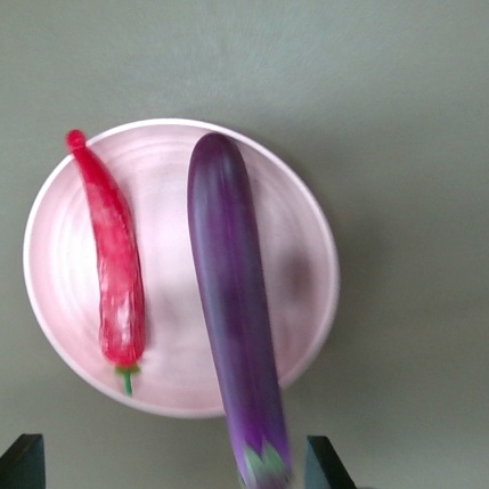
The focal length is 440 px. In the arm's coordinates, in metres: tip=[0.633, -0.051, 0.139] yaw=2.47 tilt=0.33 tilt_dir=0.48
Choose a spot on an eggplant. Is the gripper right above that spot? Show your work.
Eggplant: at (234, 308)
Spot straight below the gripper: (208, 327)
Gap right in the picture ~ 0.015 m
Gap up in the picture ~ 0.013 m
Picture right, in the arm's axes = (cos(yaw), sin(yaw)) = (cos(2.47), sin(2.47)) = (-0.783, 0.622)
Picture up, in the arm's axes = (-sin(yaw), cos(yaw)) = (-0.622, -0.783)
Move = gap right * picture right + gap up * picture up = 0.015 * (-0.783, 0.622) + 0.013 * (-0.622, -0.783) = (-0.020, -0.001) m
New position = tip + move = (0.633, -0.051) + (-0.020, -0.001) = (0.613, -0.052) m
Distance to move = sqrt((-0.020)**2 + (-0.001)**2) = 0.02002 m
Lined up (within 0.02 m)? 0.02002 >= 0.02, so no
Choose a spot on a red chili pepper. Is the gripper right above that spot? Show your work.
Red chili pepper: at (113, 269)
Spot straight below the gripper: (208, 327)
Gap right in the picture ~ -0.065 m
Gap up in the picture ~ 0.019 m
Picture right, in the arm's axes = (cos(yaw), sin(yaw)) = (cos(2.47), sin(2.47)) = (-0.783, 0.622)
Picture up, in the arm's axes = (-sin(yaw), cos(yaw)) = (-0.622, -0.783)
Move = gap right * picture right + gap up * picture up = -0.065 * (-0.783, 0.622) + 0.019 * (-0.622, -0.783) = (0.039, -0.055) m
New position = tip + move = (0.633, -0.051) + (0.039, -0.055) = (0.672, -0.106) m
Distance to move = sqrt(0.039**2 + (-0.055)**2) = 0.067 m
Lined up (within 0.02 m)? 0.067 >= 0.02, so no
